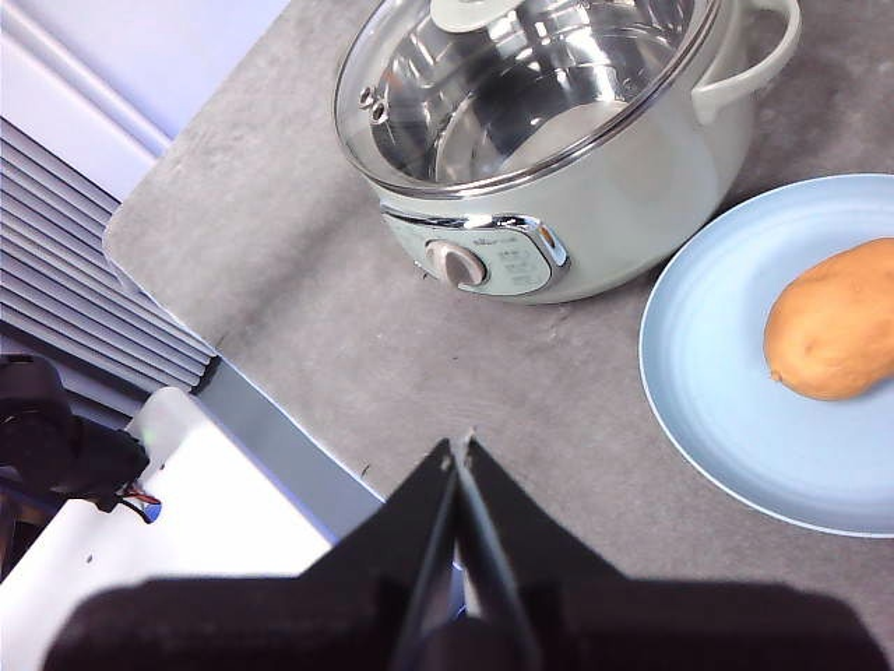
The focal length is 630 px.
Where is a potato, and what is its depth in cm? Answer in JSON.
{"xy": [836, 338], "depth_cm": 29.2}
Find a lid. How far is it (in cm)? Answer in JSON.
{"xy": [517, 84], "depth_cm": 47.0}
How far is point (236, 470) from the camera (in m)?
0.494
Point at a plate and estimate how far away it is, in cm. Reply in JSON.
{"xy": [713, 376], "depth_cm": 35.8}
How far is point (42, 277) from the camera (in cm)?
135.6
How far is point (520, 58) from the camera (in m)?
0.459
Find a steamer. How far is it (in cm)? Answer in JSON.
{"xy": [655, 155], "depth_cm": 32.4}
